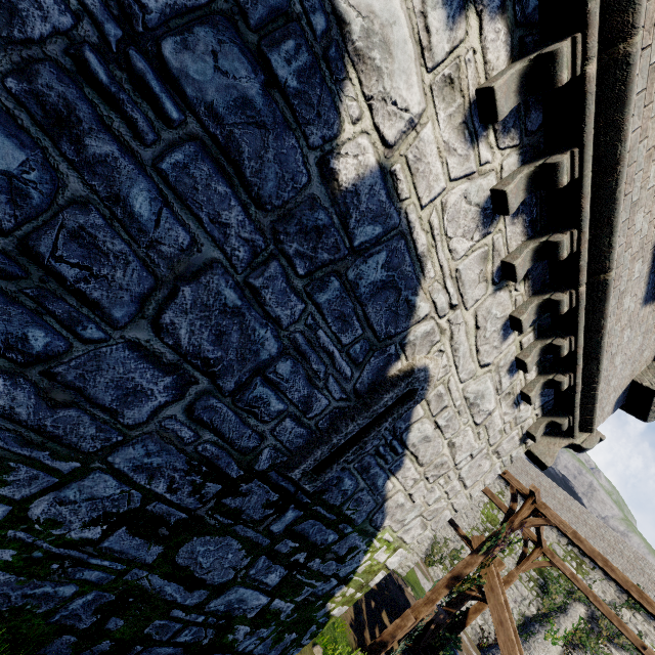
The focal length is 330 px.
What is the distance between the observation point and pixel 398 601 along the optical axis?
51.7 feet

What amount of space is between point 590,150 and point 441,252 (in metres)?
1.80

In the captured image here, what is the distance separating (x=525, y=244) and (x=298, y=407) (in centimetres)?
356

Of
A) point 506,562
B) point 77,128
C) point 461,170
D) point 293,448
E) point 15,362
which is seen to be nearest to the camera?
point 77,128

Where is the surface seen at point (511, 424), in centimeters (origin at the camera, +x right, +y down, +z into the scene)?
(364, 192, 650)

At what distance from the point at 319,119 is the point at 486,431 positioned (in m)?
5.92

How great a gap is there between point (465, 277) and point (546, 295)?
1626 millimetres

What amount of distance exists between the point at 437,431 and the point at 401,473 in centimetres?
93

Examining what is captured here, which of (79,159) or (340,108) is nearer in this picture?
(79,159)

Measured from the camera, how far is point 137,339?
270 cm

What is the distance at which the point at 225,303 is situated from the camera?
289cm

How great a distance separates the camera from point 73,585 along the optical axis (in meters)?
3.50

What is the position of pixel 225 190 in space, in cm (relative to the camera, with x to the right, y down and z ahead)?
(-78, -105, 251)

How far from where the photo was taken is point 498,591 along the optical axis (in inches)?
443

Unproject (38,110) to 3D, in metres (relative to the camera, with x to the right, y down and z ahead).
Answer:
(-1.68, -1.27, 1.91)

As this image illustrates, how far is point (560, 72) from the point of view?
2947mm

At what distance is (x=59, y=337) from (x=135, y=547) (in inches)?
105

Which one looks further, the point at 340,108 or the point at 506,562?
the point at 506,562

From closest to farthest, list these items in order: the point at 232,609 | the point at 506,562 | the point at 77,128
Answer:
the point at 77,128 < the point at 232,609 < the point at 506,562

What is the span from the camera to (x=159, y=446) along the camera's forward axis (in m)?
3.23

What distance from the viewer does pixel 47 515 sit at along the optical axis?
9.93ft

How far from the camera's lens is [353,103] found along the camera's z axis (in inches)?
104

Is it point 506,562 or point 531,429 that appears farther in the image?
point 506,562
